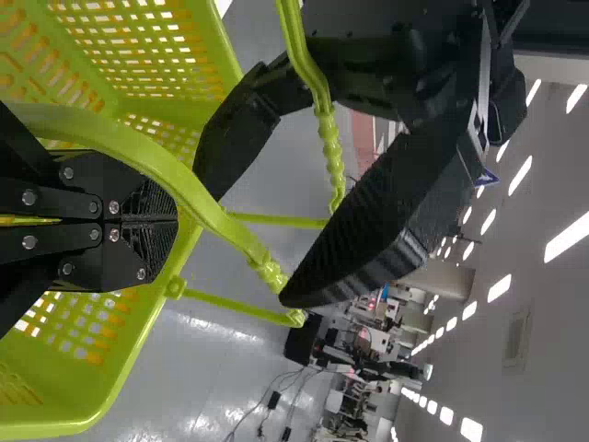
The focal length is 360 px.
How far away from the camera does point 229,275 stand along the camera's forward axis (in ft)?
8.157

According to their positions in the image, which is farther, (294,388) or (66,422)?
(294,388)

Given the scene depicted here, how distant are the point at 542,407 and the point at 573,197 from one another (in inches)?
94.99

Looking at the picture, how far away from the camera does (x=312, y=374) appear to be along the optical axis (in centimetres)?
603.9

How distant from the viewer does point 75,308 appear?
35.0 cm

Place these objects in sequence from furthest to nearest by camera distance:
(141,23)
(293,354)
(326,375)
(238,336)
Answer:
(326,375) > (293,354) > (238,336) > (141,23)

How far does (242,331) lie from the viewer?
115.60 inches

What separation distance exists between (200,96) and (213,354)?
247.9cm

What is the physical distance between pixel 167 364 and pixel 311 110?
224.0 cm

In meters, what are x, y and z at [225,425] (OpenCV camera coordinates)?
(-0.636, 1.794, 3.110)

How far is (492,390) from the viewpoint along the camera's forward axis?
509.7 centimetres

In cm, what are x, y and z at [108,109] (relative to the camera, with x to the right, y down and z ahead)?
(-23.2, -13.4, 43.8)

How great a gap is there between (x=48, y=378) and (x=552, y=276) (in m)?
5.113

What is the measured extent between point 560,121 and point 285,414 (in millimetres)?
5939

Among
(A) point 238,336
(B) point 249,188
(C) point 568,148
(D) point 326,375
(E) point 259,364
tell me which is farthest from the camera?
(D) point 326,375

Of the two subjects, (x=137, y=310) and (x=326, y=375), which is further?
(x=326, y=375)

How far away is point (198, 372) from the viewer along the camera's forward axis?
95.53 inches

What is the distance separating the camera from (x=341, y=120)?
4.059 meters

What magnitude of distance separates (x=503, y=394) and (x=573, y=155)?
3.247 m

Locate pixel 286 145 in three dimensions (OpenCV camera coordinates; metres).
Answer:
(-0.093, -0.569, 2.831)

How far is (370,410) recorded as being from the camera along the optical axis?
32.886 ft

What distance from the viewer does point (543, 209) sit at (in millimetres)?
5165

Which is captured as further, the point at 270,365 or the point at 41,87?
the point at 270,365
